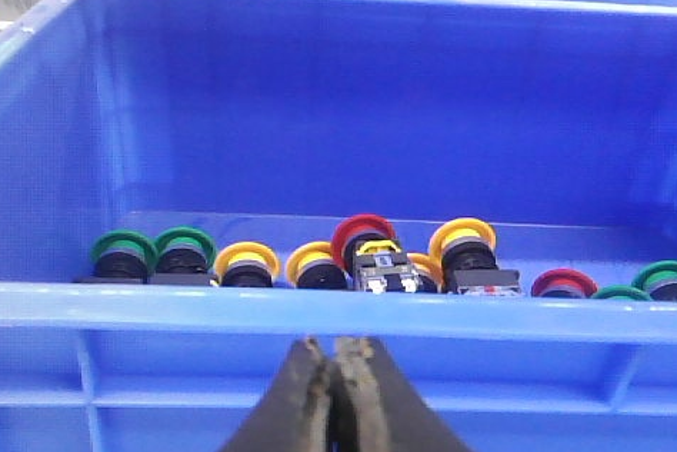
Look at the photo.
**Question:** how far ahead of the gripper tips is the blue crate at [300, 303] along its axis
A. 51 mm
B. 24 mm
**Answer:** A. 51 mm

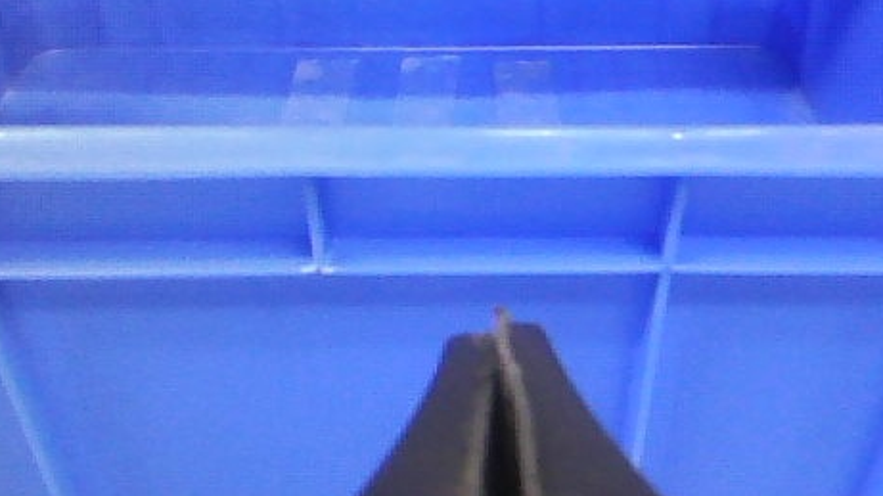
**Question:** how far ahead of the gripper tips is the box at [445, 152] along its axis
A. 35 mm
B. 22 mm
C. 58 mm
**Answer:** C. 58 mm

